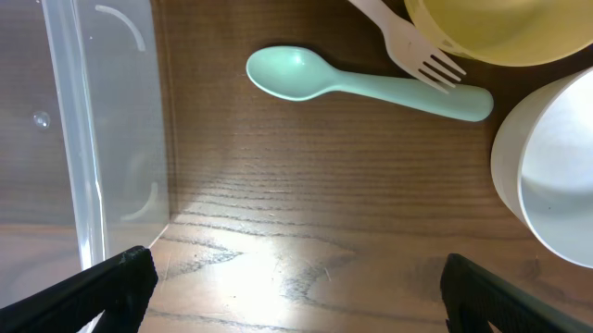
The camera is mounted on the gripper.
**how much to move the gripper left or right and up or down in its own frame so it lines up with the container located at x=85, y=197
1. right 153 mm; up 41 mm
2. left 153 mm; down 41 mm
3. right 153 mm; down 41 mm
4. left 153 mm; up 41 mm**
2. left 153 mm; down 41 mm

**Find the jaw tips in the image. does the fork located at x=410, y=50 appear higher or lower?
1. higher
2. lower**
1. higher

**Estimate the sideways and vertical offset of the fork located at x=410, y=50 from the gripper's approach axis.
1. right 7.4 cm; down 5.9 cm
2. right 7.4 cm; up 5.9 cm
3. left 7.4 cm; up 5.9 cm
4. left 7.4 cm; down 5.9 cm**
2. right 7.4 cm; up 5.9 cm

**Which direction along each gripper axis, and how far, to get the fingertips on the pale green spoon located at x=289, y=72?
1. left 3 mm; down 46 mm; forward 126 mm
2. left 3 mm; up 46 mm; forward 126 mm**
2. left 3 mm; up 46 mm; forward 126 mm

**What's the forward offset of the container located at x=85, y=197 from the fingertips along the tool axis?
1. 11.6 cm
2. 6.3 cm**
1. 11.6 cm

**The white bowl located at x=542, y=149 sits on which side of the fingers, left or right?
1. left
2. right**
2. right

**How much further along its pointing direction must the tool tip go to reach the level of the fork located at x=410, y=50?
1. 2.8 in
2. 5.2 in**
2. 5.2 in

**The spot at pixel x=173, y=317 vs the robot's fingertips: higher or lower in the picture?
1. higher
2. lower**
2. lower

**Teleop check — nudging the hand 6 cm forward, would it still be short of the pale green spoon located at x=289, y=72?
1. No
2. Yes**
2. Yes

